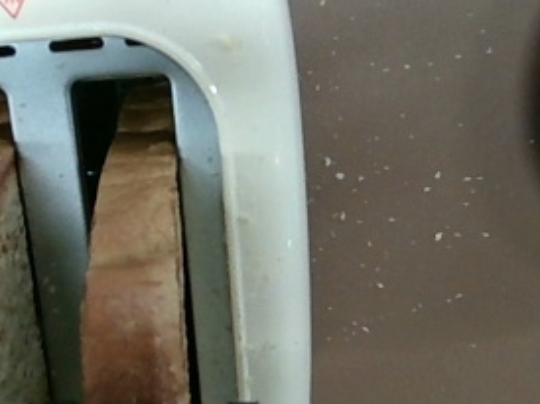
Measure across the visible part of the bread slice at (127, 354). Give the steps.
Actual size ≈ 1.8 cm
Edges: (84, 357), (187, 352)
Apparent size = √((187 - 84)² + (357 - 352)²) = 103 px
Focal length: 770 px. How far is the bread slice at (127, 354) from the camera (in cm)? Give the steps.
Depth = focal length · actual size / apparent size = 770 · 1.8 / 103 = 13.5 cm
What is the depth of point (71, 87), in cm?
19.4
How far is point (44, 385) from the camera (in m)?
0.21
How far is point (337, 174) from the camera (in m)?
0.36
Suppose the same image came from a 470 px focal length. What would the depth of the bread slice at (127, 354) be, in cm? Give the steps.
Depth = focal length · actual size / apparent size = 470 · 1.8 / 103 = 8.2 cm
